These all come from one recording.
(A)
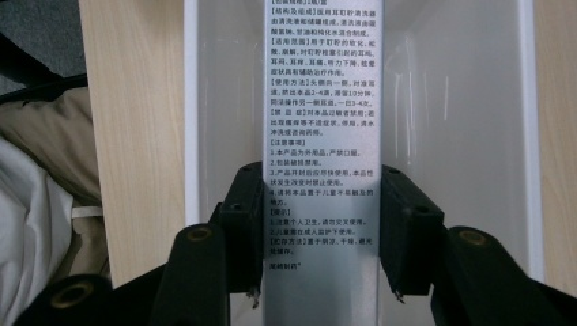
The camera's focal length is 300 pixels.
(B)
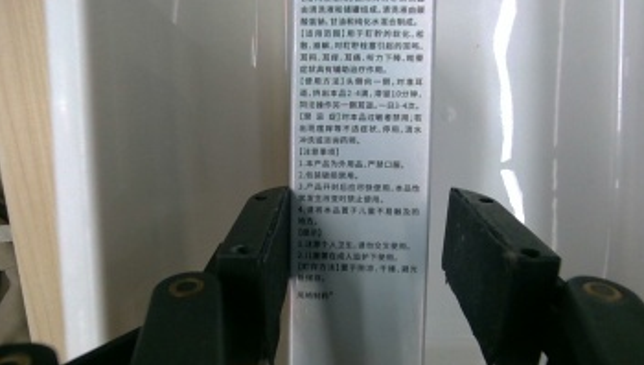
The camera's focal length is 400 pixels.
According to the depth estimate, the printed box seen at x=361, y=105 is 9cm from the camera.
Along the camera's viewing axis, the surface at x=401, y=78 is 9cm out.
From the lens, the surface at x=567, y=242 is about 19cm away.
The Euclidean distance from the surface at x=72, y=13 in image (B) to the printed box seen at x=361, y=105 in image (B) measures 6cm.
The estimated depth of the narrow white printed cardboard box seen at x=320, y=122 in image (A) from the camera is 9cm.
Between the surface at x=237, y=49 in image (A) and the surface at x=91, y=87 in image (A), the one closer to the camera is the surface at x=237, y=49 in image (A).
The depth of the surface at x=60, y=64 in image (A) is 98cm.
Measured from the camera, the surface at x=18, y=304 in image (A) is 32cm away.
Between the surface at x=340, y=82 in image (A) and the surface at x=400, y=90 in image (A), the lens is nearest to the surface at x=340, y=82 in image (A).
